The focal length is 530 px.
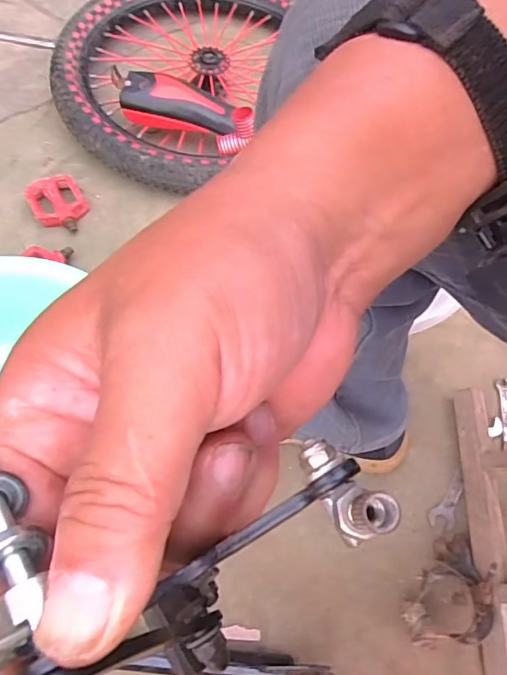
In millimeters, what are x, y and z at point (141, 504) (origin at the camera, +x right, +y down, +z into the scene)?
(-22, 33, 103)

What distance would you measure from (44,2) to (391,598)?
1.14 metres

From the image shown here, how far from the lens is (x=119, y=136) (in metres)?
0.77

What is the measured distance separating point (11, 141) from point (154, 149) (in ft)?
0.80

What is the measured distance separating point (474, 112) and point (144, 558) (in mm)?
154

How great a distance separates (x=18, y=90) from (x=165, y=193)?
34.4 centimetres

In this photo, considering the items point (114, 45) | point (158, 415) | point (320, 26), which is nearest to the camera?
point (158, 415)

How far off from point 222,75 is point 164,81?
0.416 feet

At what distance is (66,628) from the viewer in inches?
3.85

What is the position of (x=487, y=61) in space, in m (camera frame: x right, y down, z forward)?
(0.070, -0.083, 0.158)

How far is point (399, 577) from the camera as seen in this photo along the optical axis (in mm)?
576

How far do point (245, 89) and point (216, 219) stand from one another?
2.819ft

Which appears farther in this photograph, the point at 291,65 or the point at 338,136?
the point at 291,65

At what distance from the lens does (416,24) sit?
15.8 centimetres

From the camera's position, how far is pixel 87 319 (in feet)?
0.41

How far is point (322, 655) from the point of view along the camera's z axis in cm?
53.3

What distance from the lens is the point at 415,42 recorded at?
6.21 inches

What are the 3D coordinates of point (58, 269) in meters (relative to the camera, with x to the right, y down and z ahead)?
(-0.215, -0.075, 0.584)

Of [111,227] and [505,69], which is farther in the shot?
[111,227]

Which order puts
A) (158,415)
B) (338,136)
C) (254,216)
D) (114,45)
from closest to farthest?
(158,415) < (254,216) < (338,136) < (114,45)

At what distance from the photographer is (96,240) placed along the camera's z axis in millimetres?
746

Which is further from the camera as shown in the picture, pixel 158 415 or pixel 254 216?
pixel 254 216

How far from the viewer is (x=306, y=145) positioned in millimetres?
148
